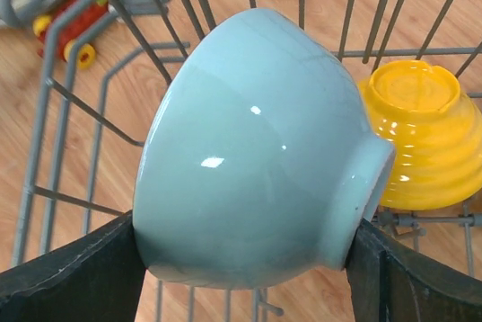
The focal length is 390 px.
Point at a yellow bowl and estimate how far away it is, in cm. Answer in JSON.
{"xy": [425, 115], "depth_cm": 23.1}
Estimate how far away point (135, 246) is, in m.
0.130
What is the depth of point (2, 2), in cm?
34.1
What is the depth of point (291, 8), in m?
0.393
